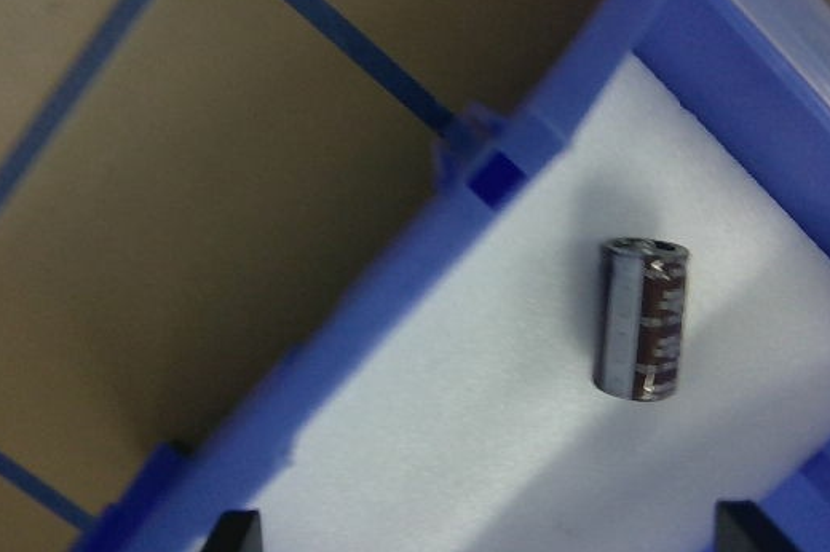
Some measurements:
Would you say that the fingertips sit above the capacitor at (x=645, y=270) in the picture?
no

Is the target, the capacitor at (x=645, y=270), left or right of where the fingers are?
right

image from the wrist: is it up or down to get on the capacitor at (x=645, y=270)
up

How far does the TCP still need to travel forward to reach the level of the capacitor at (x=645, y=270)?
11.7 centimetres

